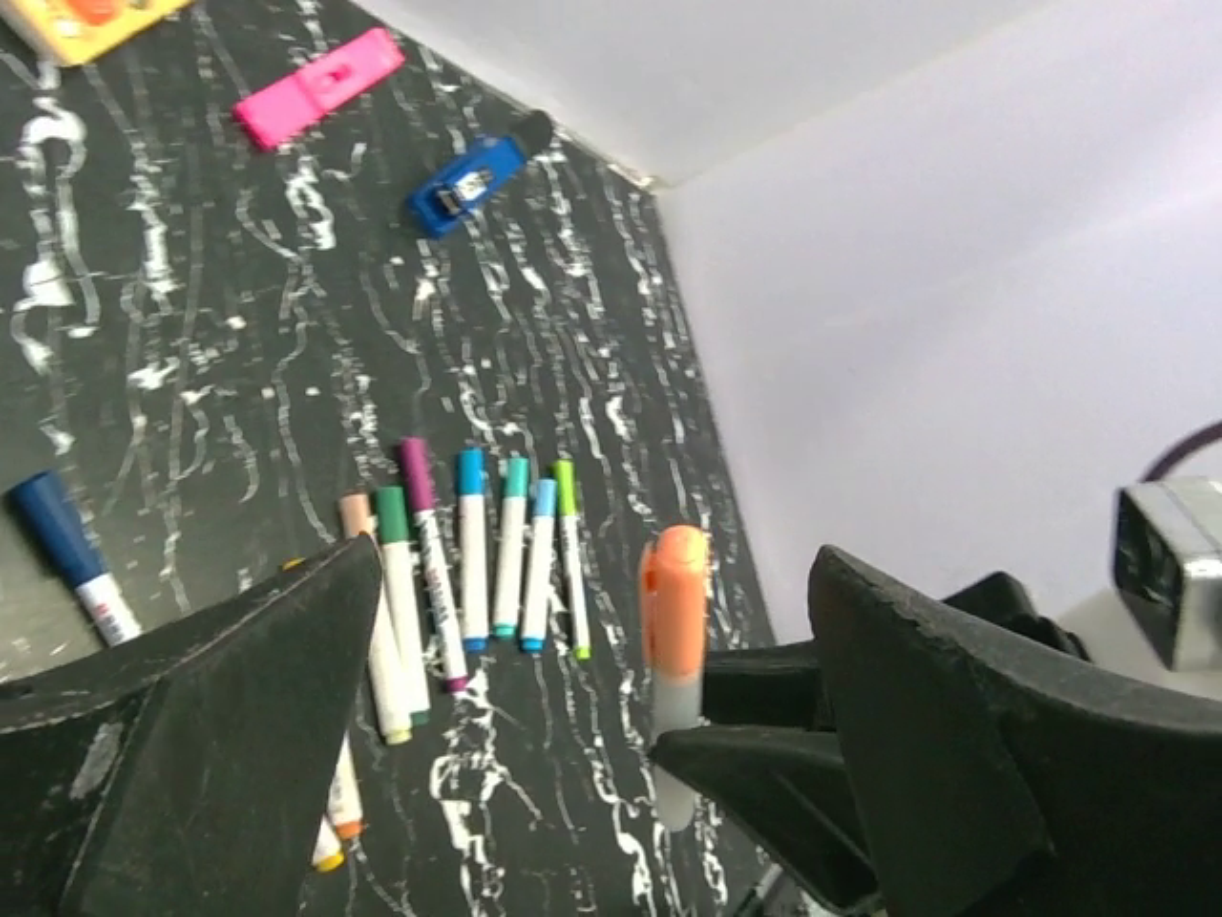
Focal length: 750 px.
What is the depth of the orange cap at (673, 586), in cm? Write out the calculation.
Physical size ≈ 4.5 cm
Edges: (670, 675), (676, 526)
Size in pixels = √((676 - 670)² + (675 - 526)²) = 149 px
Depth = focal length · physical size / size in pixels = 750 · 4.5 / 149 = 22.7 cm
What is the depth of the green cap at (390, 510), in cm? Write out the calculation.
Physical size ≈ 2.9 cm
Edges: (388, 486), (394, 541)
Size in pixels = √((394 - 388)² + (541 - 486)²) = 55 px
Depth = focal length · physical size / size in pixels = 750 · 2.9 / 55 = 39.5 cm
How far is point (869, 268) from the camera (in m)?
0.822
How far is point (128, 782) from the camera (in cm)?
7.1
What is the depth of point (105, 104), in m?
0.328
